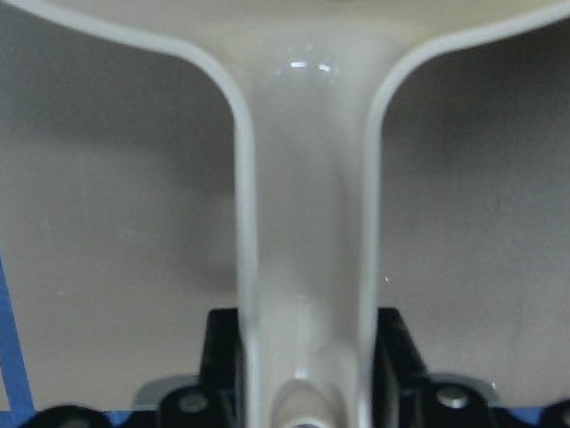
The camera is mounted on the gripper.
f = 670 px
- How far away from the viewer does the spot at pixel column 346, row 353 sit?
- That's 16.0 cm.
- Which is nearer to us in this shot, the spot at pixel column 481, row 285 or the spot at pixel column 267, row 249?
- The spot at pixel column 267, row 249, it seems.
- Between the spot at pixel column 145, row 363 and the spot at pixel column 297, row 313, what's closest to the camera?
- That would be the spot at pixel column 297, row 313.
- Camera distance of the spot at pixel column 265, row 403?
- The camera is 16.2 cm from the spot at pixel column 265, row 403.
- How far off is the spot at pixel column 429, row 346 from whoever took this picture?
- Estimated at 24.8 cm.
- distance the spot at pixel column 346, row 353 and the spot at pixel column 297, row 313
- roughly 1.5 cm
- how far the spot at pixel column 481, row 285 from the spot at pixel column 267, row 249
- roughly 10.6 cm
